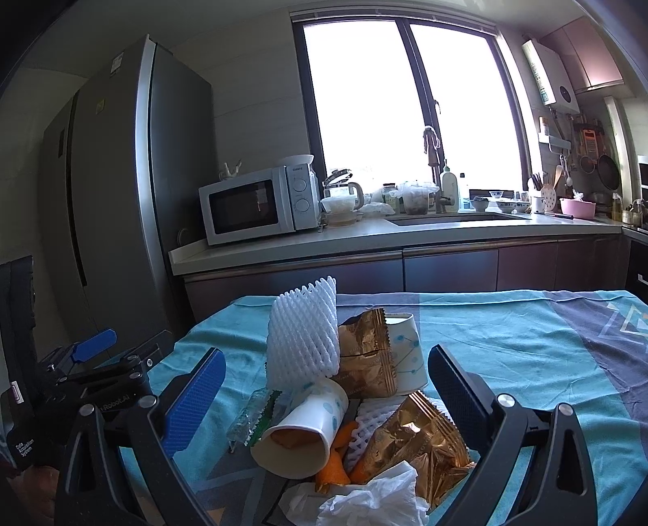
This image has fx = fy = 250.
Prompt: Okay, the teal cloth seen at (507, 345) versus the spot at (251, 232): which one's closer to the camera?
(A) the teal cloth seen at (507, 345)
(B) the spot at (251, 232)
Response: A

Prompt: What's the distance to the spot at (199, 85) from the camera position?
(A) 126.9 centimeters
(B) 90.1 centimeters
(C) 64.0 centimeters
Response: B

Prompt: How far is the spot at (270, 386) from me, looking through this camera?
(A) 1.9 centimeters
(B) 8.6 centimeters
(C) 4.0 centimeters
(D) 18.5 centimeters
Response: D

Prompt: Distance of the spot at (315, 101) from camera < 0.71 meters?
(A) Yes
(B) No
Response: B

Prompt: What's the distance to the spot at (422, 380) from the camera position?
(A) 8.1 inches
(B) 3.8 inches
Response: A

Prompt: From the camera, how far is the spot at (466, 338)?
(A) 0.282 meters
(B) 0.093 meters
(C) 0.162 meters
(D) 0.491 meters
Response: A

